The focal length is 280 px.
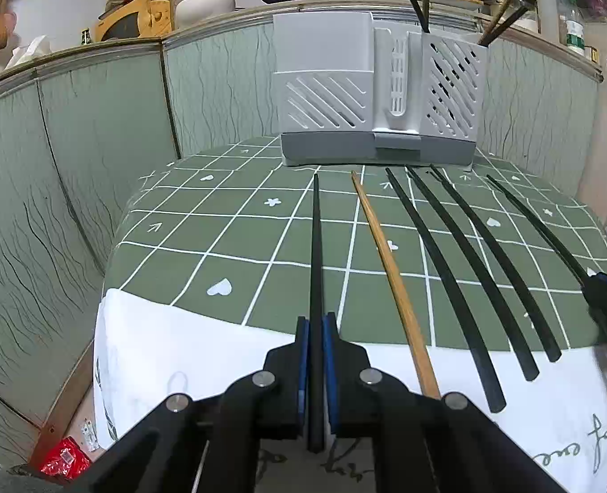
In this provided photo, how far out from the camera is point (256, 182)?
27.4 centimetres

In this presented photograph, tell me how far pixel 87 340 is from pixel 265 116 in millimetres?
772

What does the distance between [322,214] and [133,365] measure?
6.57 inches

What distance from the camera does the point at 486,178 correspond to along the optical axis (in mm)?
278

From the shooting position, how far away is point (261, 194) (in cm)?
25.0

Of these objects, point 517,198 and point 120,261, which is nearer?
point 120,261

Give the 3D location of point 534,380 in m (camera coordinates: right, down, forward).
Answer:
(0.114, 0.065, 0.087)

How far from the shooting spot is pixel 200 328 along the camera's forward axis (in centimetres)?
13.3

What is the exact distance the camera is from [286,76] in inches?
9.62

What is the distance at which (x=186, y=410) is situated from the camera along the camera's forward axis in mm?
60

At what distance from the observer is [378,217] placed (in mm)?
205

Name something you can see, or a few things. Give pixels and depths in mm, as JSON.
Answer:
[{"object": "green checked tablecloth", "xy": [232, 248], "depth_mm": 188}, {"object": "black chopstick", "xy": [315, 240], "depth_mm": 186}, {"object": "white cloth", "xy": [178, 356], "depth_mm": 117}, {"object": "wooden chopstick", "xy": [391, 276], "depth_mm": 153}]

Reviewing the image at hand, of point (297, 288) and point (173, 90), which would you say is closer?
point (297, 288)

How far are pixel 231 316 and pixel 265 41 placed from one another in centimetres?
71.9

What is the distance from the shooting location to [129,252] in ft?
0.628

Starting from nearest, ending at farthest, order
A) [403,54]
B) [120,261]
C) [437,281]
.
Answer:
1. [437,281]
2. [120,261]
3. [403,54]

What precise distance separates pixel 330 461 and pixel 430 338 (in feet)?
0.245

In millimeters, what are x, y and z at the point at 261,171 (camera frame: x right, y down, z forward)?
(-48, -84, 298)
